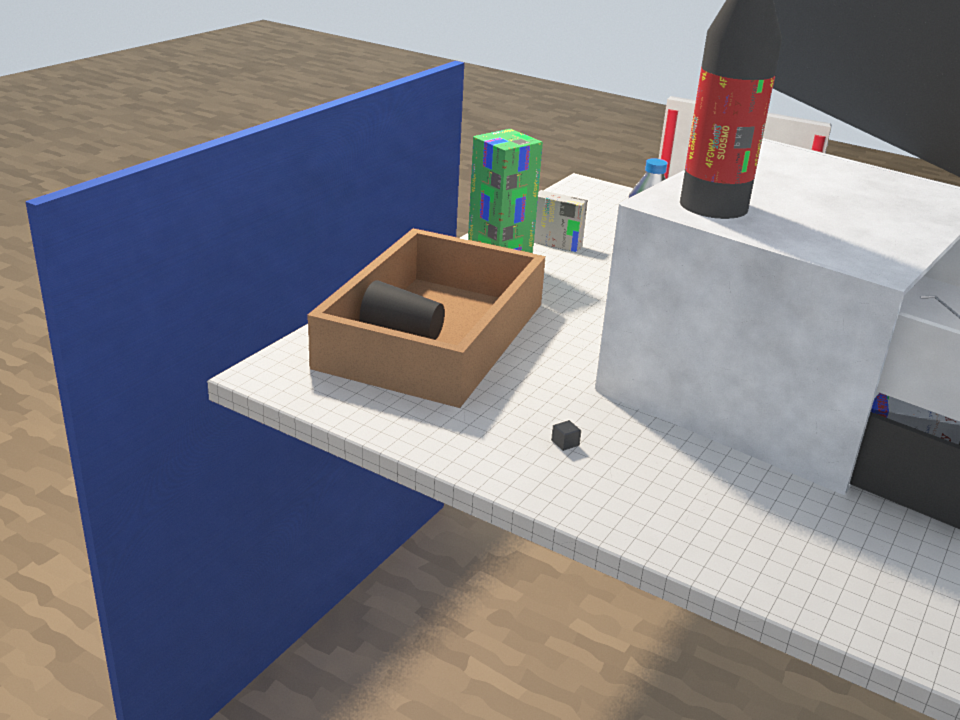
**Please report the distance between the lens and the box at (560, 221). I need it in m. Number only.**
1.60

**How far off is the block at (566, 435) from whoever took this picture in m? Number only.**
1.12

**What depth would a depth sensor at the camera report for pixel (387, 281) in m? Number only.**
1.39

**I'm trying to figure out how much farther back pixel (550, 560) is than pixel (355, 316). Any idea in m? Number only.**
1.04

